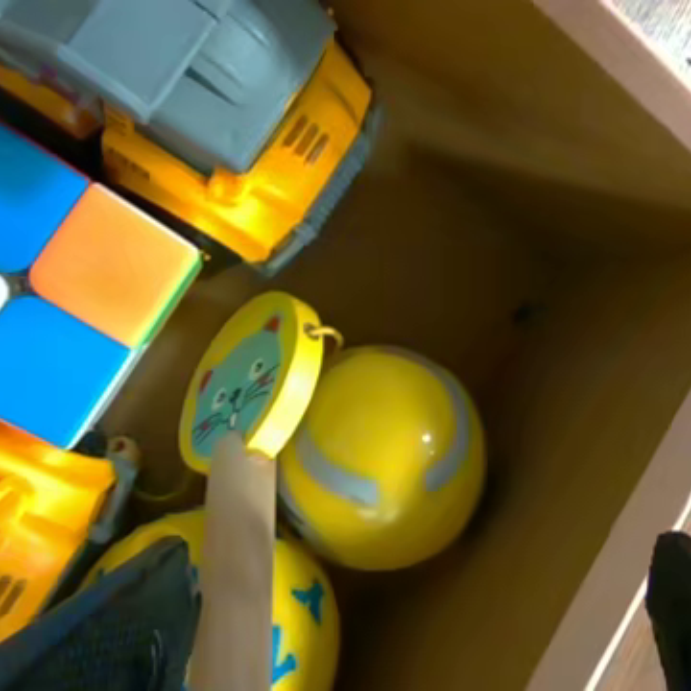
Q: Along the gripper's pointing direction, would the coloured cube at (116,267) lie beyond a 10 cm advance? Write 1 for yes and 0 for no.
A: 0
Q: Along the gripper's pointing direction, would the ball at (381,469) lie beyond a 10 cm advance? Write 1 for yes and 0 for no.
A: 0
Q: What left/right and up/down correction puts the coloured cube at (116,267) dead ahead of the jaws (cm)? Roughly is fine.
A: Left: 6 cm / up: 3 cm
